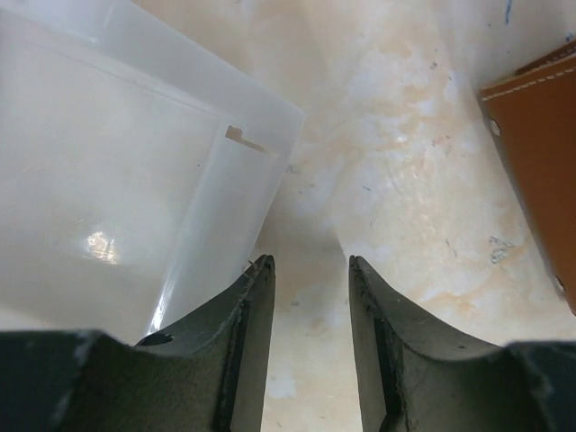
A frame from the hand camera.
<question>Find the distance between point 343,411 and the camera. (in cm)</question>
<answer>The distance from the camera to point 343,411 is 17.1 cm.</answer>
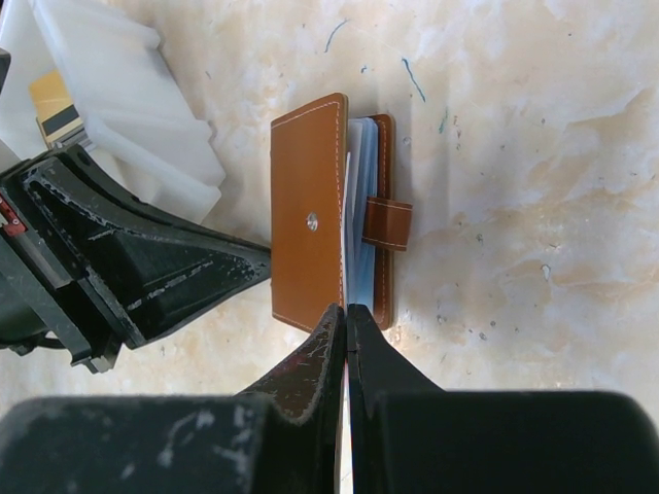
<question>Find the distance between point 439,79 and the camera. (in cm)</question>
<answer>The distance from the camera to point 439,79 is 19.5 cm.</answer>
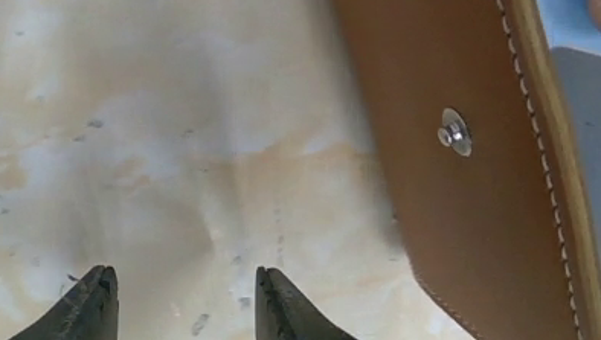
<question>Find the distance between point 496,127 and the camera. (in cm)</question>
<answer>The distance from the camera to point 496,127 is 11.0 cm.</answer>
